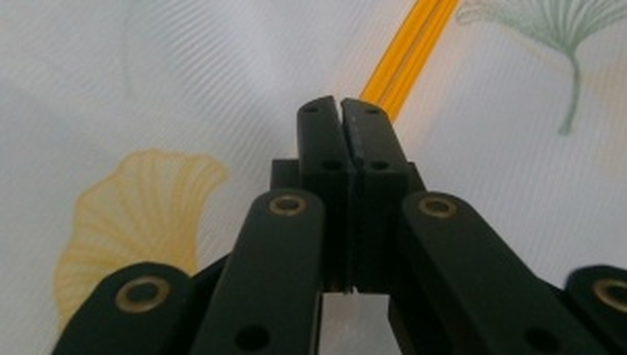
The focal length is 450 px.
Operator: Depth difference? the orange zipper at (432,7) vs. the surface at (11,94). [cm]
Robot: 2.5
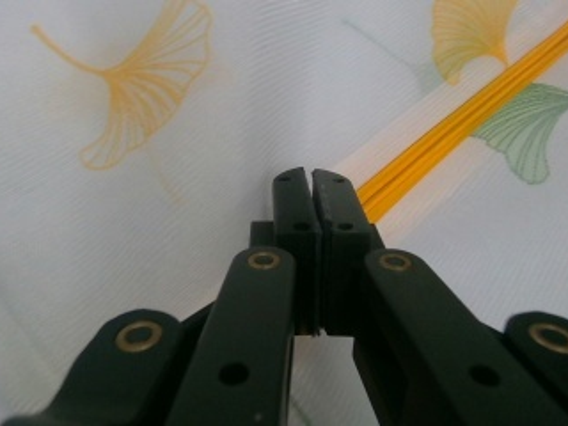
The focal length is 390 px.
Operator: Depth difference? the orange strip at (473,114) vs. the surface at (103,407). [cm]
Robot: 8.9
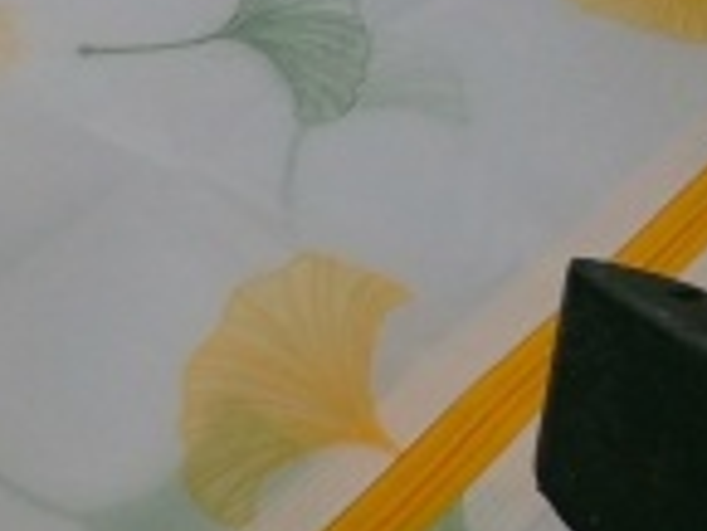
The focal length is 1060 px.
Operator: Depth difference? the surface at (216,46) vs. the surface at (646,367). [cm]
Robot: 12.5
